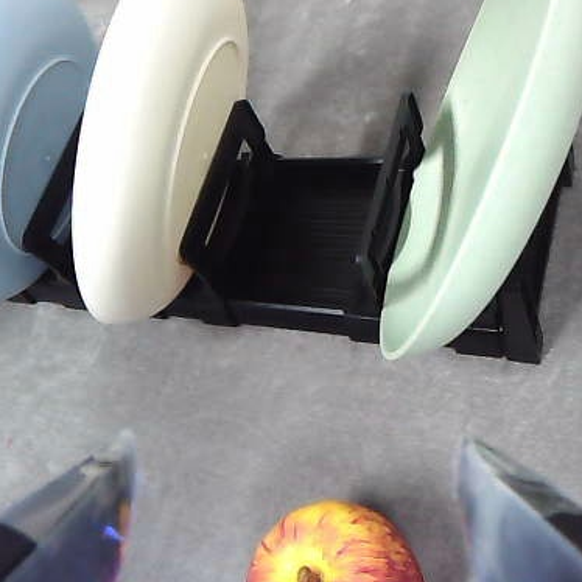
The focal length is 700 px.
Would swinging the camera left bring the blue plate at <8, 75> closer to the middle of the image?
Yes.
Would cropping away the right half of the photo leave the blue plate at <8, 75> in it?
Yes.
